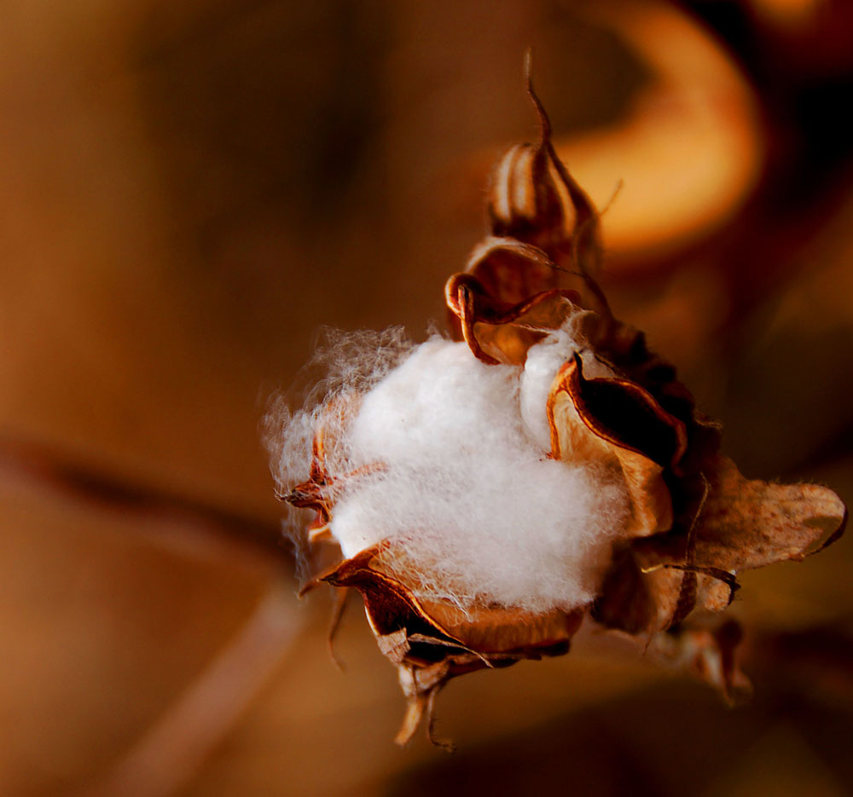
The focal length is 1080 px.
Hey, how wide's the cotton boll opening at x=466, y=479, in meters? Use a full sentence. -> In reality, the cotton boll opening at x=466, y=479 is 0.035 meters wide.
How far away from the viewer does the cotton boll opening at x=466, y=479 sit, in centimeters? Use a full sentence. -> Seen from the camera, the cotton boll opening at x=466, y=479 lies at a depth of 11.8 centimeters.
